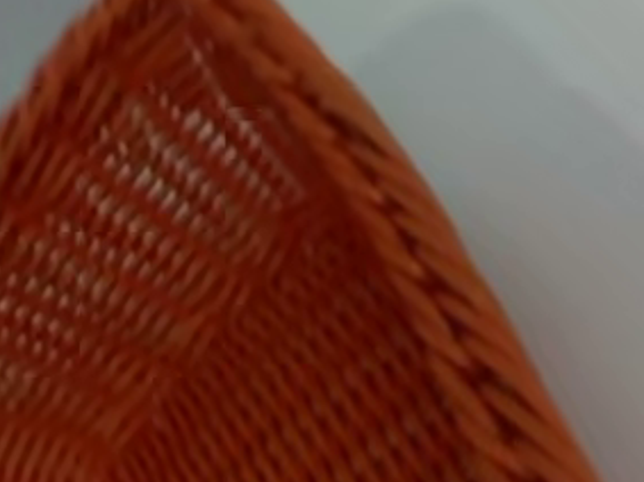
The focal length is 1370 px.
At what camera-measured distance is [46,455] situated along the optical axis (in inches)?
16.85

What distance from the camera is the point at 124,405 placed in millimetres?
426

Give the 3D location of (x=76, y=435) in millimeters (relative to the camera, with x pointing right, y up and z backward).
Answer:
(-78, -62, -430)

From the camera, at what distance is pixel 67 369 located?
1.395ft

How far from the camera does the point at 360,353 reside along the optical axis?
0.373 metres

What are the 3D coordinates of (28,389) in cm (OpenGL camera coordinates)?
(-9.2, -4.7, -42.6)

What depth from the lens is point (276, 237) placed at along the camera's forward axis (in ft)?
1.284

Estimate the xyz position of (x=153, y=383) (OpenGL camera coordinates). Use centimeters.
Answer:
(-5.2, -4.4, -42.2)

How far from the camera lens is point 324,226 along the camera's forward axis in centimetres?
38.0

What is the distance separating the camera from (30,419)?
0.428 meters

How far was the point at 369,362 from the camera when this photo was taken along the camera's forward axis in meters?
0.370

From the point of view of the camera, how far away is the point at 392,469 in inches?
13.84
